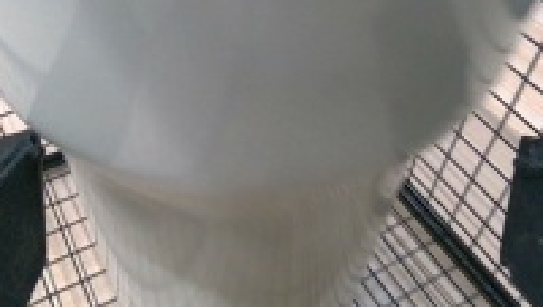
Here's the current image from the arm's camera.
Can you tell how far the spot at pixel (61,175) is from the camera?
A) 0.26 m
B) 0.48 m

A

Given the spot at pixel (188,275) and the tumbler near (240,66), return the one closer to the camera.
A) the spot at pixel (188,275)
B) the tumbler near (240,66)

B

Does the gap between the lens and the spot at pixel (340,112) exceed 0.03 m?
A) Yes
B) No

A

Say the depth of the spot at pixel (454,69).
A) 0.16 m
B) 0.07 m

B

